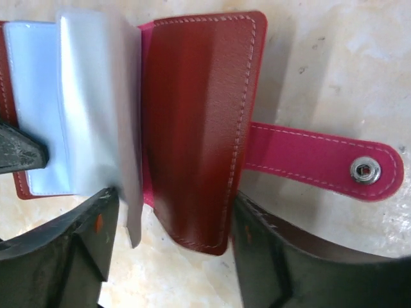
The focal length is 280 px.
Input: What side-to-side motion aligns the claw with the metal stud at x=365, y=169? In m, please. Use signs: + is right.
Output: 0.080
